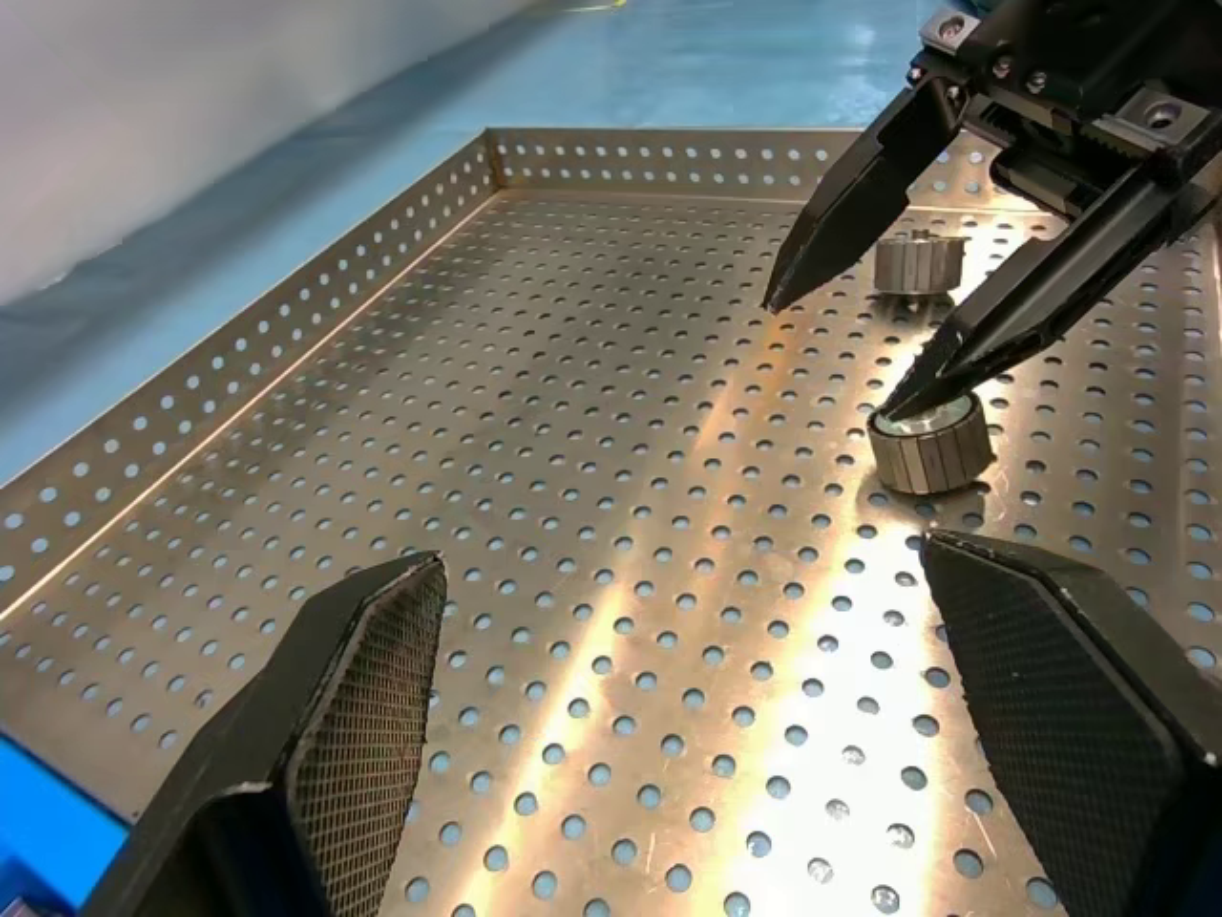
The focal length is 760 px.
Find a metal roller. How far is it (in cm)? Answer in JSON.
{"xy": [936, 449], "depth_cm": 23.8}
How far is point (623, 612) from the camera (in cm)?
24.2
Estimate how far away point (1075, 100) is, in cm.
17.9
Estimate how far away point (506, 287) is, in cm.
41.0
